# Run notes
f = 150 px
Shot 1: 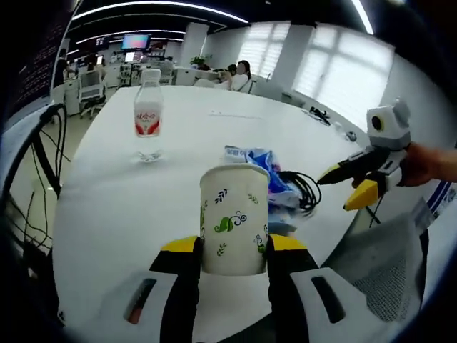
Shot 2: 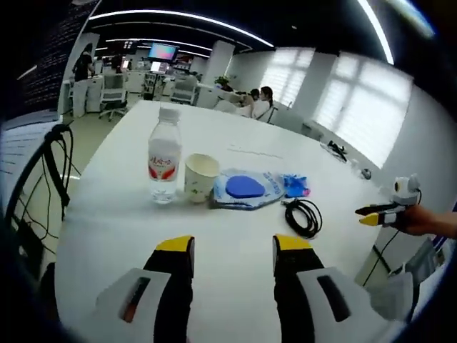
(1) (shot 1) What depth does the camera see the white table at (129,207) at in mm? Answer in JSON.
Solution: {"result_mm": 188}
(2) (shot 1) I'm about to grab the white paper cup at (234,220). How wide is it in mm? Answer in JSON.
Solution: {"result_mm": 52}
